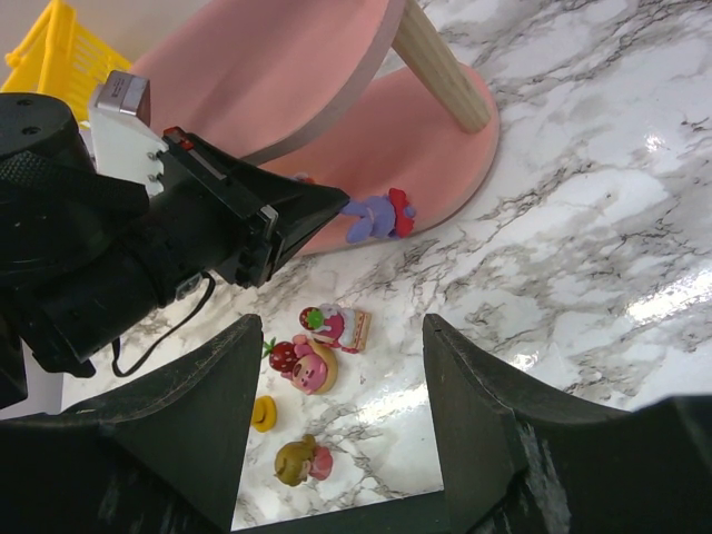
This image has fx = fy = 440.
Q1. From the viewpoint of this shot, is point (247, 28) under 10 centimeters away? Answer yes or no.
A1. No

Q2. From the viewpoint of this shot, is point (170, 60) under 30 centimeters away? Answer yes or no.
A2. No

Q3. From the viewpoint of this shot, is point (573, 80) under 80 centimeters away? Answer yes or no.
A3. Yes

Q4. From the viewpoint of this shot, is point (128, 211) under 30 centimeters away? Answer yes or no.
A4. Yes

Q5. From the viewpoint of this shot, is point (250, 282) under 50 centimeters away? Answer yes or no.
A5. Yes

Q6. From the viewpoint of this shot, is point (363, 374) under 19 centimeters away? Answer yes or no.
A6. No

